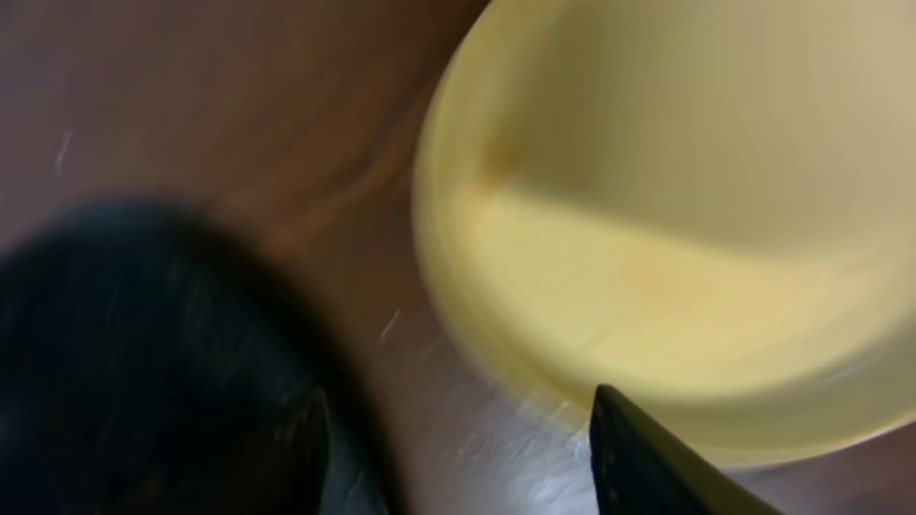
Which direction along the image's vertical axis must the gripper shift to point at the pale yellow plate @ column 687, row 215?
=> up
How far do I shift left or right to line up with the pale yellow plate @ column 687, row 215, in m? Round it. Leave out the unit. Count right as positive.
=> 0.08
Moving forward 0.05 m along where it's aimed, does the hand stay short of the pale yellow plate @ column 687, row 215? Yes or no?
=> yes
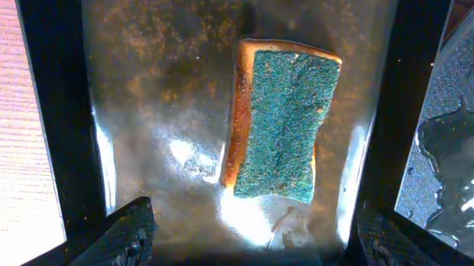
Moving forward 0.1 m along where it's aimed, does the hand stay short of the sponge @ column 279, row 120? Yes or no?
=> no
